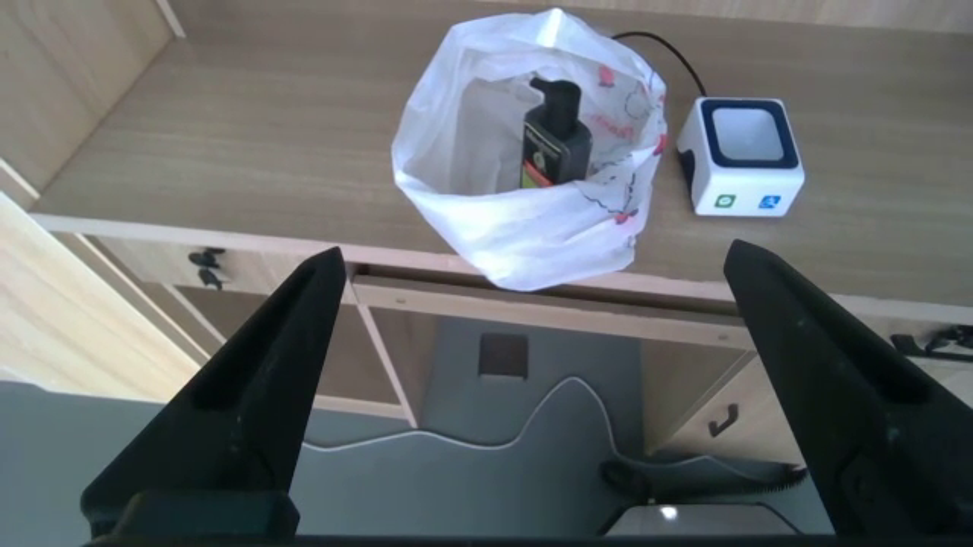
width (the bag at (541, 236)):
26.1 centimeters
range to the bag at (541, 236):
42.1 centimeters
